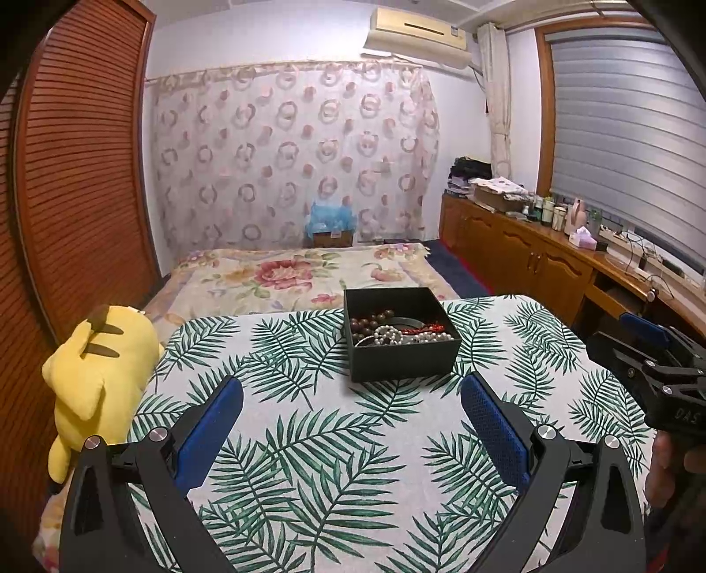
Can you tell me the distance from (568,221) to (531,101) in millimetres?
1047

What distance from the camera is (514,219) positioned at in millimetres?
1451

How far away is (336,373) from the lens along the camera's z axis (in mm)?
323

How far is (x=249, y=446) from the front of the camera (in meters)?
0.23

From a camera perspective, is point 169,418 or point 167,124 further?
point 167,124

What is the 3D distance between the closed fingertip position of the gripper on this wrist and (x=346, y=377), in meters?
0.20

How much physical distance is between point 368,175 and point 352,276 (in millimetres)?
1191

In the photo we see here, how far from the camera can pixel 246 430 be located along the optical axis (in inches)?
9.54

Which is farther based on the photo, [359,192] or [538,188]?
[359,192]

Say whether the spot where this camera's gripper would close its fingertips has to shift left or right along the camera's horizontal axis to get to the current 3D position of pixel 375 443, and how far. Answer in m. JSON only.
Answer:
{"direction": "right", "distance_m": 0.022}

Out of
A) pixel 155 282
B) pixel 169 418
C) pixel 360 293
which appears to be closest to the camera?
pixel 169 418

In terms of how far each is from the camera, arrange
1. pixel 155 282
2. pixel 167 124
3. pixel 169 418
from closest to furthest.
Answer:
1. pixel 169 418
2. pixel 155 282
3. pixel 167 124

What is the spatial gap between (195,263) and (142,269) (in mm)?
293

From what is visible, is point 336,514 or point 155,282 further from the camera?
point 155,282

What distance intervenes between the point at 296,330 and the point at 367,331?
0.11m

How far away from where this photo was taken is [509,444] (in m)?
0.07

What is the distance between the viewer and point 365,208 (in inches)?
83.46

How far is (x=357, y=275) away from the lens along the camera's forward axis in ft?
4.00

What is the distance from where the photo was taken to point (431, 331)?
0.34 m

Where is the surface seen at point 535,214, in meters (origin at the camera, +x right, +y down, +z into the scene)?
(1.267, -0.595, 1.505)

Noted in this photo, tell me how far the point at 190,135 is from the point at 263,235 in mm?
1043

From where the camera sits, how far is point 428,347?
0.949 feet

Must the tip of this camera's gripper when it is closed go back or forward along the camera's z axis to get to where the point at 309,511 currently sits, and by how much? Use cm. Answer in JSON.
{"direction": "forward", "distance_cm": 4.4}

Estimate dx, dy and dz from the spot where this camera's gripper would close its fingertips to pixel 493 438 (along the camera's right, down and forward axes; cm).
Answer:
(5.0, 1.4, -5.4)

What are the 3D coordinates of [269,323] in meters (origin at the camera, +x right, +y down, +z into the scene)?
(-0.127, 0.036, 0.404)

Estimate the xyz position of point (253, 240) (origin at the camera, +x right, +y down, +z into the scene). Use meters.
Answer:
(-0.794, -0.476, 2.048)

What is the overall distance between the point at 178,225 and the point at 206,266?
1052 mm
